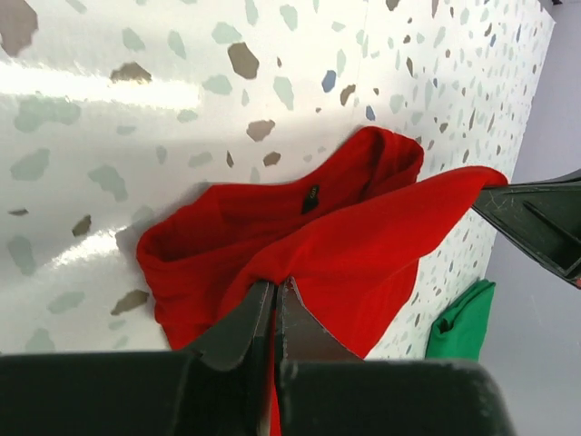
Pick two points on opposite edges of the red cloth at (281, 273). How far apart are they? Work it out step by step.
Actual span: about 20.7 cm
Endpoints: (158, 321), (475, 199)
Apparent span = sqrt((475 - 158)^2 + (321 - 199)^2) = 340 px
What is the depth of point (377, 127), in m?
0.27
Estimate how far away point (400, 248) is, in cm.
18.8
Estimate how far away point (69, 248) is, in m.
0.15
